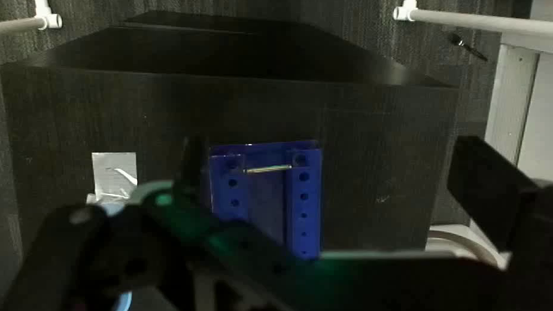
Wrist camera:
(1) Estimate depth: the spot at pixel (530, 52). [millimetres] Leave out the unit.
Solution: 1448
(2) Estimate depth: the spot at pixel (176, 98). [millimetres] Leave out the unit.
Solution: 464
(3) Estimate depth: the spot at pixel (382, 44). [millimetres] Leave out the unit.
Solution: 1394
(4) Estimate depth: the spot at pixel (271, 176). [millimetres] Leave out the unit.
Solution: 490
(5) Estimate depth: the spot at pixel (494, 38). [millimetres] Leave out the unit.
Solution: 1431
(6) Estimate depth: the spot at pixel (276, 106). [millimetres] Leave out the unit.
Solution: 481
